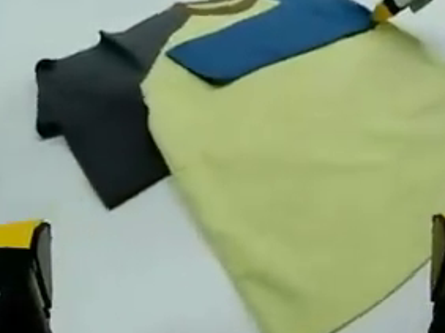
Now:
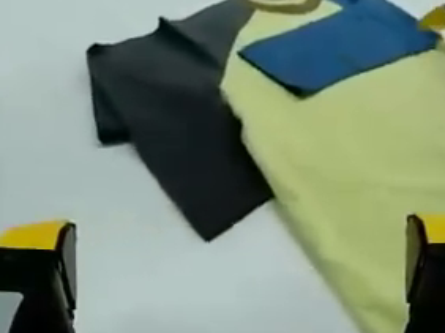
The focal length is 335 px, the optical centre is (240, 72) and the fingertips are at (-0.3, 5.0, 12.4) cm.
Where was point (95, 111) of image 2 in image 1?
[38, 120]
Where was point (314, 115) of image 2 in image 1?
[227, 102]
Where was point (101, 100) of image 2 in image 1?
[44, 109]
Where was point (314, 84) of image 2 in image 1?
[232, 74]
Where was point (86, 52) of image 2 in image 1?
[35, 68]
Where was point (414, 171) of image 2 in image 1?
[338, 148]
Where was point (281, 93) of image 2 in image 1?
[198, 85]
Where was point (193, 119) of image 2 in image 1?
[122, 119]
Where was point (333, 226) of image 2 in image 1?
[230, 201]
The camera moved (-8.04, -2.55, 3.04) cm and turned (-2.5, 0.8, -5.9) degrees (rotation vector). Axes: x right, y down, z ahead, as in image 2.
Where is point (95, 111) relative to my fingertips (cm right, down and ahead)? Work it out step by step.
Same point in image 1: (38, 120)
Lens distortion: too large to triangulate
Estimated depth ≈ 25.2 cm
Right of the camera ≈ -11.8 cm
Down from the camera ≈ 3.1 cm
From the fingertips = (right, down, depth) - fingertips = (-11.8, 3.1, 25.2) - (-0.3, 5.0, 12.4) = (-11.5, -1.9, 12.8) cm
Between the fingers? no
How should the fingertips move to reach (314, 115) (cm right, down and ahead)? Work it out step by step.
Same point in image 1: (227, 102)
Lens distortion: small
With the camera's turn undone = (227, 102) rotated by (2.5, -0.8, 5.9) degrees = (220, 86)
Shift in x = 220 - 314 = -94 px
Pixels from centre = 220 - 240 = -20 px
Depth = (focal length × move right - pixels from centre × move ahead) / shift = (335 × (-8.04) - (-20) × 3.04) / (-94) = (-2693.4 - (-60.8)) / (-94) = -2632.6 / (-94) = 28.0 cm
Right of the camera ≈ 6.3 cm
Down from the camera ≈ 3.7 cm
From the fingertips = (right, down, depth) - fingertips = (6.3, 3.7, 28.0) - (-0.3, 5.0, 12.4) = (6.6, -1.3, 15.6) cm
Between the fingers? no
